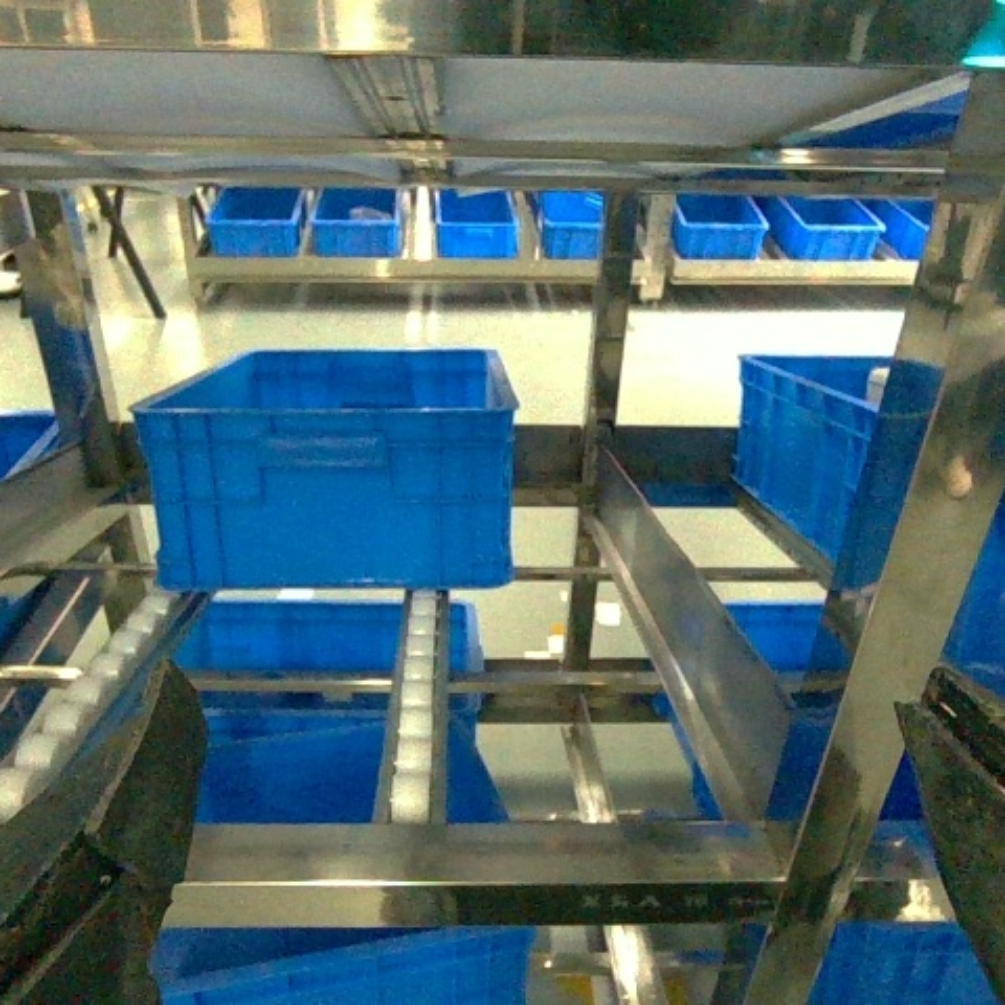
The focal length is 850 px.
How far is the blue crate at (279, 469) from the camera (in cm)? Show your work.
Physical size: about 30.0 cm
Opposite edges: (152, 471), (512, 468)
Apparent size = sqrt((512 - 152)^2 + (471 - 468)^2) = 360 px
Depth = focal length * physical size / apparent size = 850 * 30.0 / 360 = 70.8 cm
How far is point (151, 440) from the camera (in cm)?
69.4
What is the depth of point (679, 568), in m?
0.701
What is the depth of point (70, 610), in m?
1.107
